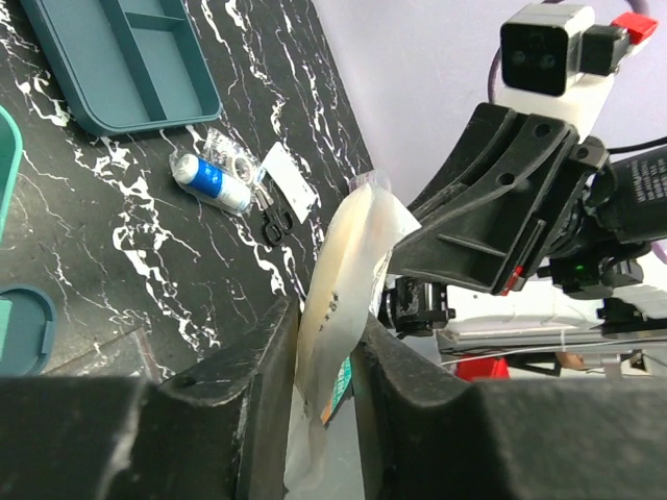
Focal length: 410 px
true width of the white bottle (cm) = 3.5
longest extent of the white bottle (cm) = 9.6
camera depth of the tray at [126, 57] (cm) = 38.6
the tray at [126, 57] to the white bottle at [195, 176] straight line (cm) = 12.8
